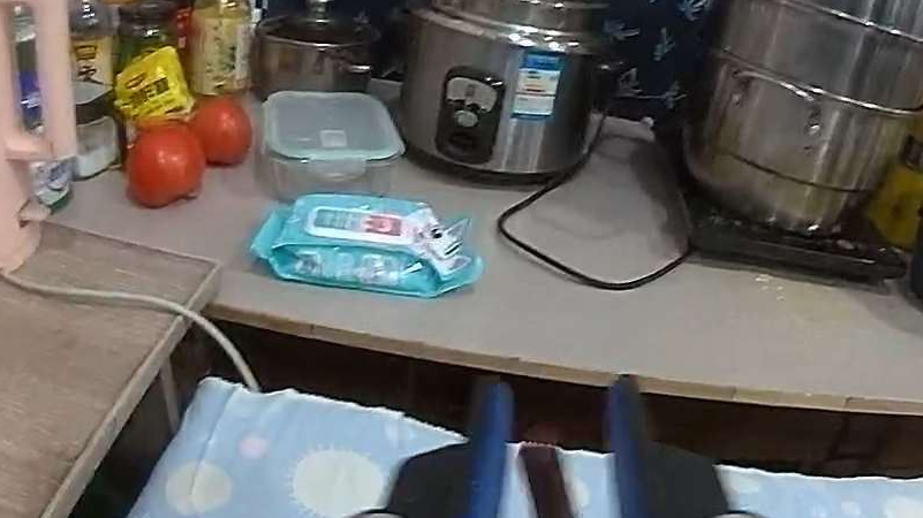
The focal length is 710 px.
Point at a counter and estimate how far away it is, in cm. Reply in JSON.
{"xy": [672, 317], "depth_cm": 66.3}
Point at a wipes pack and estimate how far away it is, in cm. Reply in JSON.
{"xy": [367, 248], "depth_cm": 59.1}
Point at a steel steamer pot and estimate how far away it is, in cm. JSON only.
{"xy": [822, 98], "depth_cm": 69.0}
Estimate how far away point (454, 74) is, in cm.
77.1
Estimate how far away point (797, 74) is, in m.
0.700
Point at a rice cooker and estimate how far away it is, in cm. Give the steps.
Position in the image: (505, 86)
Edge pixels: (405, 55), (601, 74)
Apparent size = sqrt((601 - 405)**2 + (74 - 55)**2) = 197 px
Physical size ~ 23.2 cm
Depth = focal length * physical size / apparent size = 710 * 23.2 / 197 = 83.6 cm
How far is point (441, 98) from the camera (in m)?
0.783
